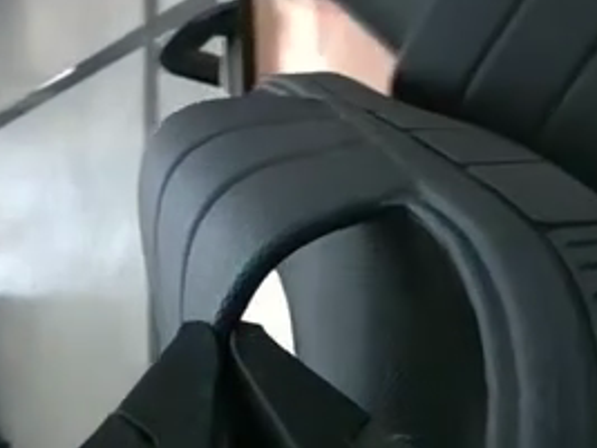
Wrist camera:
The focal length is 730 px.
Question: Find the distance between the point at [63, 399] and the camera.
Answer: 2.49 meters.

Question: Report the depth value at the point at [439, 238].
Answer: 0.11 meters.

Question: Please tell me the depth of the point at [86, 274] as seen from the camera.
Answer: 2.44 meters.

Question: Which would the camera see as farther away: the point at [54, 101] or the point at [137, 260]?
Answer: The point at [54, 101].

Question: I need to know: is the point at [150, 48] over 1.1 meters from the camera?
Answer: Yes.

Question: How far is the point at [495, 119] from where the picture was taken?
Answer: 0.22 meters.

